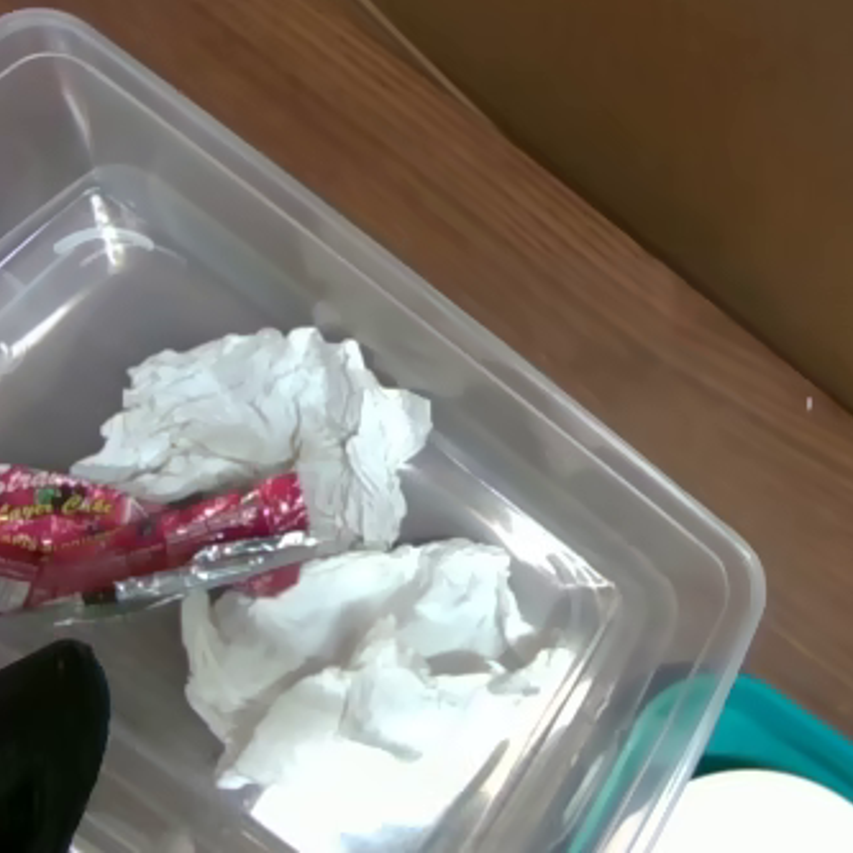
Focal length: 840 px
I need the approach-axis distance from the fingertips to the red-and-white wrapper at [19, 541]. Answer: roughly 16.3cm
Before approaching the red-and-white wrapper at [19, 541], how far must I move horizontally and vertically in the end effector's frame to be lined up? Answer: 16.9cm left, 10.0cm down
